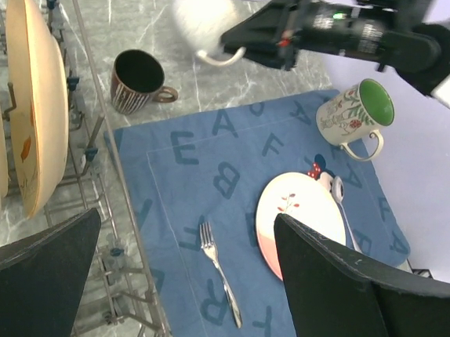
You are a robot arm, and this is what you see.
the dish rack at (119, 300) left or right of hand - left
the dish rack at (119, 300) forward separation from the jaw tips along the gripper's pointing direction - 0.052 m
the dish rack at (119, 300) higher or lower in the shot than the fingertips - lower
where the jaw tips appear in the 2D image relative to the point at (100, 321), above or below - above
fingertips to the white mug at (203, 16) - 0.345 m
